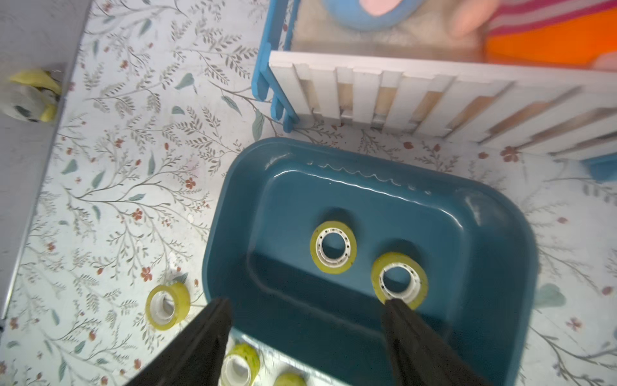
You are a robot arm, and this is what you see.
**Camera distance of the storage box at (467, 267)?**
Seen from the camera, the storage box at (467, 267) lies at a depth of 0.204 m.

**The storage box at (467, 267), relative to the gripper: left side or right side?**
Horizontally, the storage box at (467, 267) is offset from the gripper to the right.

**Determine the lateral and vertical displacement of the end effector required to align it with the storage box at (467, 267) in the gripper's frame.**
The sideways and vertical offset from the gripper's axis to the storage box at (467, 267) is 0.152 m right and 0.065 m down.

